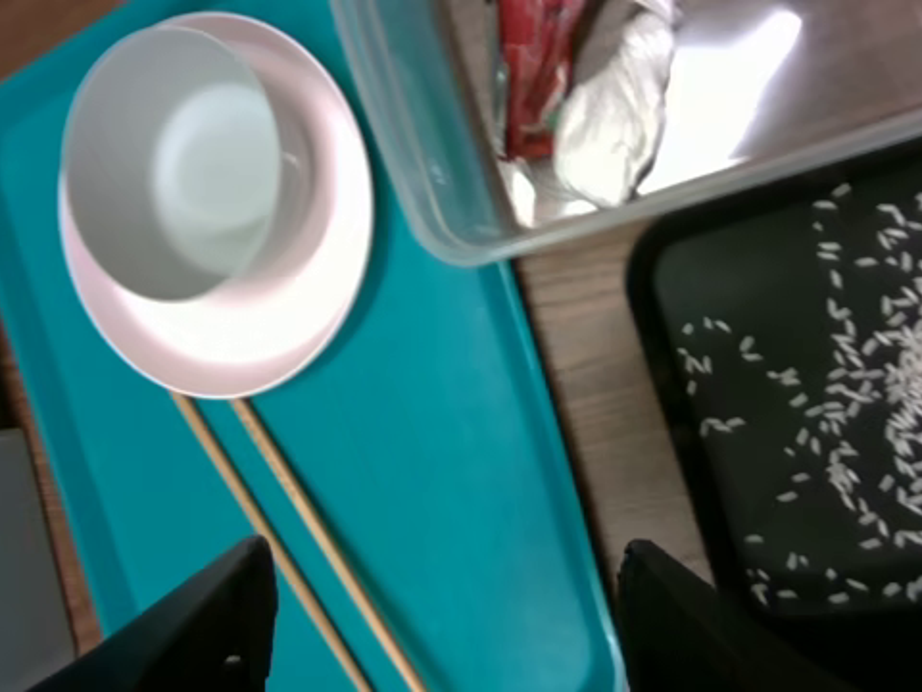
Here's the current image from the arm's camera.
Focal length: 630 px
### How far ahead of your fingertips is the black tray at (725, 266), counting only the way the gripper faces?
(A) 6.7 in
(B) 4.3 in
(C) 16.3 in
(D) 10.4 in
A

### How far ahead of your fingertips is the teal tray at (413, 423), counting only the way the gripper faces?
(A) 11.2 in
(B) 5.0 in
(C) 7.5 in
C

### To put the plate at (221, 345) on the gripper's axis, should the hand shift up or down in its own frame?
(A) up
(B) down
B

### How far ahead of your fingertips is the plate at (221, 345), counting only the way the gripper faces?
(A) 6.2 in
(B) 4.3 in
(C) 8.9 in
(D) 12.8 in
C

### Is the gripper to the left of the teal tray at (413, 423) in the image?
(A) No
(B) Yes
A

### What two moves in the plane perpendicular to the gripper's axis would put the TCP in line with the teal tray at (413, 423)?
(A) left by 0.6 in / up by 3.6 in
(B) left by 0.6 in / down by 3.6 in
B

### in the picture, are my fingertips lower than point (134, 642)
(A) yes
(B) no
B

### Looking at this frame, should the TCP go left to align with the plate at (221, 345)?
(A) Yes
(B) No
A

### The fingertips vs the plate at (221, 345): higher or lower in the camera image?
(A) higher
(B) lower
B

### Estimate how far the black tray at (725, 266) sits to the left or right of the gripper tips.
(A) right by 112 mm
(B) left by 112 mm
A

